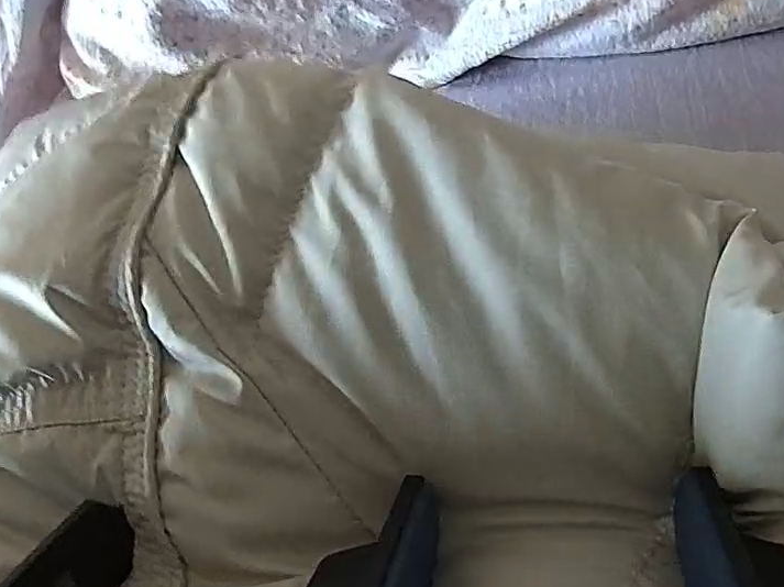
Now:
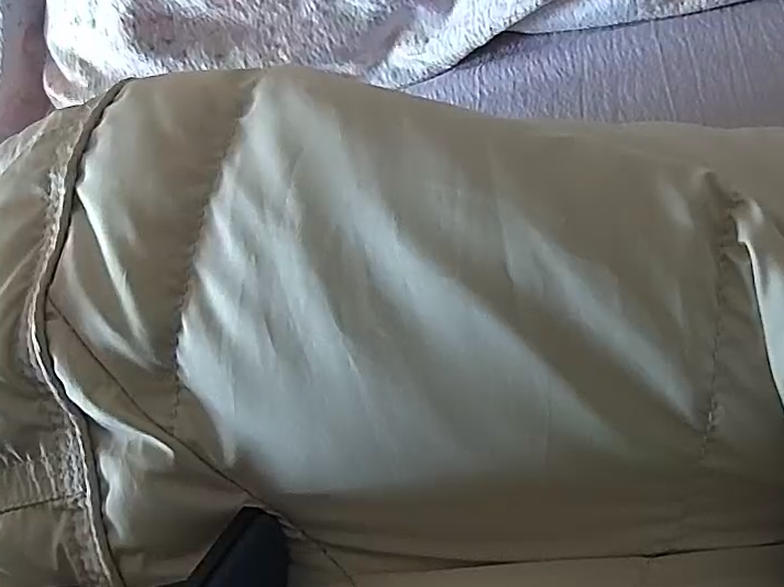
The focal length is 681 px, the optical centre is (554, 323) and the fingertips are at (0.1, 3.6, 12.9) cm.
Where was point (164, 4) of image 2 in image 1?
[191, 5]
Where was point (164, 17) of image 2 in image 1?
[189, 16]
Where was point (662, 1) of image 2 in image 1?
[637, 39]
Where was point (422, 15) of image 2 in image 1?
[425, 36]
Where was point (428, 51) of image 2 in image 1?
[427, 67]
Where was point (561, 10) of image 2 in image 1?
[549, 41]
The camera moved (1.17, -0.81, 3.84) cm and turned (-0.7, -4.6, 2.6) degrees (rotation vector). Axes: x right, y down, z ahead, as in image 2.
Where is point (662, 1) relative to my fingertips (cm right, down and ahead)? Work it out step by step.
In image 1: (637, 39)
Lens distortion: too large to triangulate
Depth: about 23.3 cm
Right of the camera: about 4.1 cm
Down from the camera: about -12.1 cm
Offset = (right, down, depth) - fingertips = (4.1, -12.1, 23.3) - (0.1, 3.6, 12.9) = (4.0, -15.7, 10.4) cm
Between the fingers? no
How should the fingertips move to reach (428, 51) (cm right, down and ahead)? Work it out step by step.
In image 1: (427, 67)
Lens distortion: noticeable, but triangulation still works here
Corrected for the turn = (427, 67) rotated by (0.7, 4.6, -2.6) degrees = (471, 65)
Parallax in x = 471 - 428 = 43 px
Pixels from centre = 471 - 554 = -83 px
Depth = (focal length * move right - pixels from centre * move ahead) / parallax = (681 * 1.17 - (-83) * 3.84) / 43 = (796.77 - (-318.72)) / 43 = 1115.49 / 43 = 25.9 cm
Right of the camera: about -5.2 cm
Down from the camera: about -11.2 cm
Offset = (right, down, depth) - fingertips = (-5.2, -11.2, 25.9) - (0.1, 3.6, 12.9) = (-5.3, -14.8, 13.0) cm
Between the fingers? no
